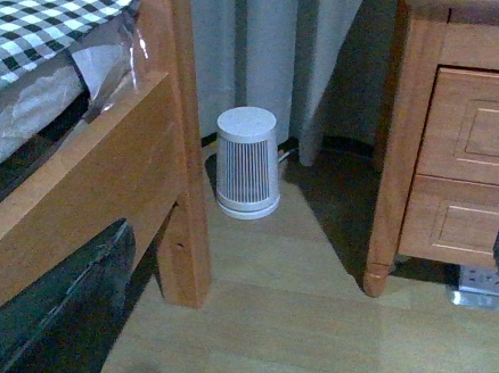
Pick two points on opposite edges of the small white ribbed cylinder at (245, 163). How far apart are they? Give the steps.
Actual size ≈ 11.8 cm
Opposite edges: (217, 163), (278, 163)
Apparent size = 278 - 217 = 61 px
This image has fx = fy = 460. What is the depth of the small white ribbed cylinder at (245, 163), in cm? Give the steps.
Distance from the camera = focal length × actual size / apparent size = 460 × 11.8 / 61 = 89.0 cm
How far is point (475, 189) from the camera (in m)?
0.53
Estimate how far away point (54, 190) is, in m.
0.29
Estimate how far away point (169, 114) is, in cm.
47.5
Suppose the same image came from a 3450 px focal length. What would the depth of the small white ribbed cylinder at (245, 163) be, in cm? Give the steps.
Distance from the camera = focal length × actual size / apparent size = 3450 × 11.8 / 61 = 667.4 cm
